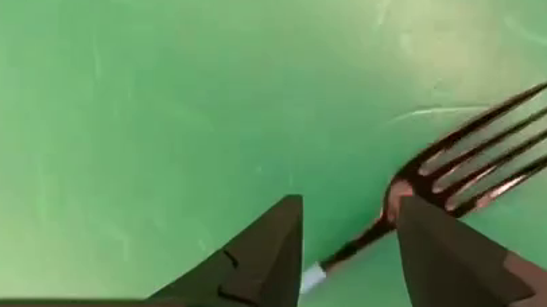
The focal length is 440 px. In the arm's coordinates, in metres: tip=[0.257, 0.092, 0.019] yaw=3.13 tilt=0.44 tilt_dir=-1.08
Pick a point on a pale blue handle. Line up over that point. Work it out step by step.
Pale blue handle: pixel (314, 276)
Going straight down, the gripper lands at: (366, 200)
Error right in the image ≈ -0.017 m
Error up in the image ≈ -0.024 m
Image right, in the arm's axes = (cos(yaw), sin(yaw)) = (cos(3.13), sin(3.13)) = (-1.000, 0.012)
Image up, in the arm's axes = (-sin(yaw), cos(yaw)) = (-0.012, -1.000)
Move = error right × image right + error up × image up = -0.017 × (-1.000, 0.012) + (-0.024) × (-0.012, -1.000) = (0.017, 0.024) m
Goal = tip + move = (0.257, 0.092) + (0.017, 0.024) = (0.274, 0.116) m
Distance to move = √(0.017² + 0.024²) = 0.029 m
Lined up before the move (within 0.02 m)? 0.029 ≥ 0.02, so no
